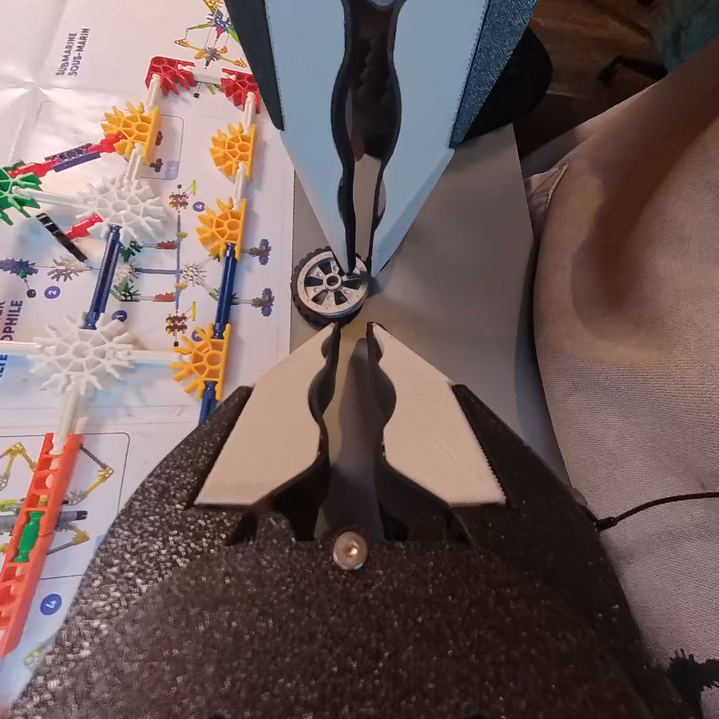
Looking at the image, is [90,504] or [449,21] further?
[90,504]

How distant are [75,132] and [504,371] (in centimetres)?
27.9

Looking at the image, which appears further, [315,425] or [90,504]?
[90,504]

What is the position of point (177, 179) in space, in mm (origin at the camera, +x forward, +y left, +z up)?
(174, 105, 104)

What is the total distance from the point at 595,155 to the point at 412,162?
0.550ft

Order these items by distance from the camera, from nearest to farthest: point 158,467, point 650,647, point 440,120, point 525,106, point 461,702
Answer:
point 461,702 < point 158,467 < point 440,120 < point 650,647 < point 525,106

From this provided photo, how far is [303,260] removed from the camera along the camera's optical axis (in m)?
0.17

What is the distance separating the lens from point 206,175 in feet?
0.58

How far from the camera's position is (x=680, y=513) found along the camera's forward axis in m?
0.12

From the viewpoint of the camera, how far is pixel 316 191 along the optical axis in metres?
0.12

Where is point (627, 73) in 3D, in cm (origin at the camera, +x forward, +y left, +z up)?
(145.3, -128.9, 137.9)

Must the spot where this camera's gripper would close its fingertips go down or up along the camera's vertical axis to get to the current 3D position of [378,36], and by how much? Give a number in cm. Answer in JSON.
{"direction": "up", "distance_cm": 18.8}

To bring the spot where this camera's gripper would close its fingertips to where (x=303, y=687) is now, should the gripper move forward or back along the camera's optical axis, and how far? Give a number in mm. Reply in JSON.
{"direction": "back", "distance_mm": 114}

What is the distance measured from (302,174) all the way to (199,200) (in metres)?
0.09

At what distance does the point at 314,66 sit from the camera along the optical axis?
9.7 cm

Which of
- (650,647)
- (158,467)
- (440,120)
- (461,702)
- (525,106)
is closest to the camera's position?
(461,702)

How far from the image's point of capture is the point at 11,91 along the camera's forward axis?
0.17 metres

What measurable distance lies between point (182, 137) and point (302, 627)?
240 mm

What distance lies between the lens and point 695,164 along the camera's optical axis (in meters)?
0.12

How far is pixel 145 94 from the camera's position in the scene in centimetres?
18.4

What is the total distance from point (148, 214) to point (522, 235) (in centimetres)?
22.4

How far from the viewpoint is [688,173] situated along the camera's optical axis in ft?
0.41

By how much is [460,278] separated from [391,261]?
4.4 cm

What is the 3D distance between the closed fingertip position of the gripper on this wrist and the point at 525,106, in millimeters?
221

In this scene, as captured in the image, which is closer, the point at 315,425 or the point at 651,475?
the point at 315,425

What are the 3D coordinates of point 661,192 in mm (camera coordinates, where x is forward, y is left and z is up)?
(134, -135, 74)

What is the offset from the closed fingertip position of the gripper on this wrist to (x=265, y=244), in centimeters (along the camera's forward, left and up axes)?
(1.9, 5.3, 5.1)
